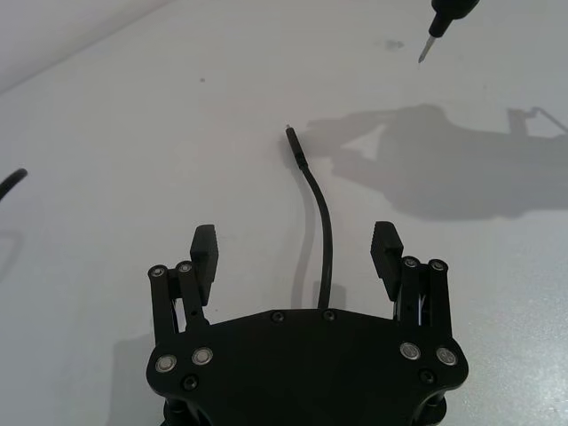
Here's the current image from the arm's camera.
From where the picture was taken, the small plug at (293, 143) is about 28.1 cm away.
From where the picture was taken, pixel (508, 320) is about 18.5 cm away.
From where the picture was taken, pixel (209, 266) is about 15.1 cm away.
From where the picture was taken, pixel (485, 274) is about 20.1 cm away.
